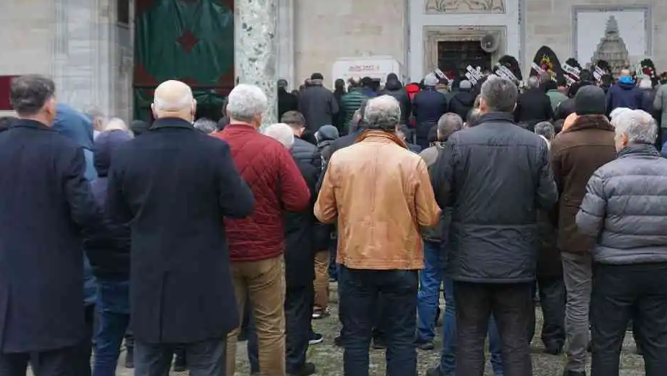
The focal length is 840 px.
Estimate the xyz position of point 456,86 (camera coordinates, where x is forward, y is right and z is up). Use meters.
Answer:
(12.11, 1.80, 1.48)

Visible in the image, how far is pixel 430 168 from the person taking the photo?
473cm

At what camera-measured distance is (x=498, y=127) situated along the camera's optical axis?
4.07 m

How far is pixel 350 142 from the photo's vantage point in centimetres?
570

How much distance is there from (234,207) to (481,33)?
33.7 feet

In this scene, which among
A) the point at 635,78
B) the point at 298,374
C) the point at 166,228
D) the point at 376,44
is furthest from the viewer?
the point at 376,44

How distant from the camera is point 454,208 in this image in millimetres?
4173

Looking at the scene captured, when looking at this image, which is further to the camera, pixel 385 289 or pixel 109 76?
pixel 109 76

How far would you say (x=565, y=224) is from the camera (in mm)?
4718

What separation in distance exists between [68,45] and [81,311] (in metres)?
10.0

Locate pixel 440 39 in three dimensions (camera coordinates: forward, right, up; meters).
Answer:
(13.31, 1.72, 2.39)

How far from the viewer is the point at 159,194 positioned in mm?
3649

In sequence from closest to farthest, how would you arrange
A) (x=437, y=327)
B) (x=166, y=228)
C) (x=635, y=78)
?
1. (x=166, y=228)
2. (x=437, y=327)
3. (x=635, y=78)

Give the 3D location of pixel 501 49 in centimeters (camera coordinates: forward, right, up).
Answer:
(1319, 269, 222)

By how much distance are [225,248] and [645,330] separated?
2.04 meters

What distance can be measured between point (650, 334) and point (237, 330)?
198 centimetres

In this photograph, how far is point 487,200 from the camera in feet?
13.1

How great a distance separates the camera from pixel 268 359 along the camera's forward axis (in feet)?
14.0

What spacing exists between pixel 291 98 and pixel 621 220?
25.4ft

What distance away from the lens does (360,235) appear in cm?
400

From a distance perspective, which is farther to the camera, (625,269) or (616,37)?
(616,37)

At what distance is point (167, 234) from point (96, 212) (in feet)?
1.15

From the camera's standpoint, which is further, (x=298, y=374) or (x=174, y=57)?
(x=174, y=57)
